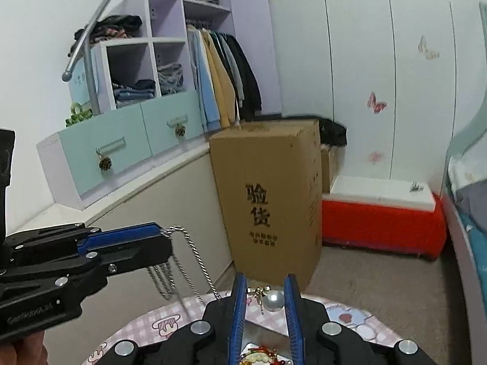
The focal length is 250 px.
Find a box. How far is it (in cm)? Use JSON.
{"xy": [328, 152], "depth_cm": 129.8}
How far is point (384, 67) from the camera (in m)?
1.160
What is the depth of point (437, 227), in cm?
116.2
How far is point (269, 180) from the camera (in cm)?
106.6
